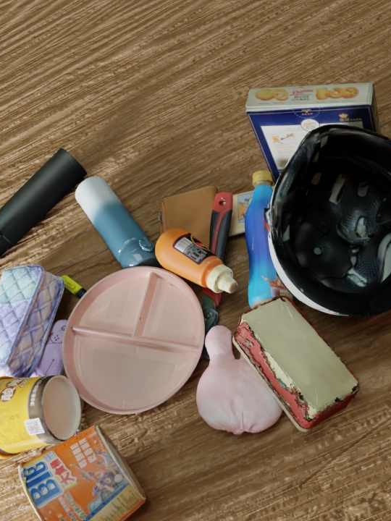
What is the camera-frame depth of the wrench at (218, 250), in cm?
101.3
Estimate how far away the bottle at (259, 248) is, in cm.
98.8
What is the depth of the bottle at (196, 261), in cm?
98.8
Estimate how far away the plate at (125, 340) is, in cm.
99.9
